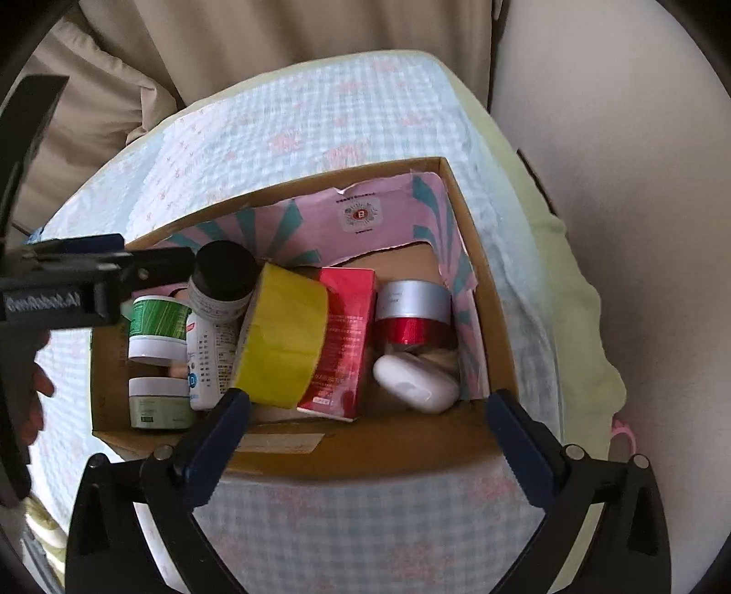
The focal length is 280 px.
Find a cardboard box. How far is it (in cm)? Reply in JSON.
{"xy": [402, 442], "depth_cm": 13.8}
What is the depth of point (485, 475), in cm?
17.9
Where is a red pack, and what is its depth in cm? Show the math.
Pixel: (341, 372)
Edges: (328, 418), (352, 268)
Size in the image = √((352 - 328)² + (418 - 268)²) = 152 px
True size ≈ 10.5 cm
Depth = focal length × true size / size in the image = 280 × 10.5 / 152 = 19.3 cm
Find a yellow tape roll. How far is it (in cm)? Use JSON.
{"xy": [285, 320], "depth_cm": 15.7}
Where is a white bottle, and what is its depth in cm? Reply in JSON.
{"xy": [211, 343], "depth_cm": 20.4}
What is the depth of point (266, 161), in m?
0.313
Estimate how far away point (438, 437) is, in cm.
13.5
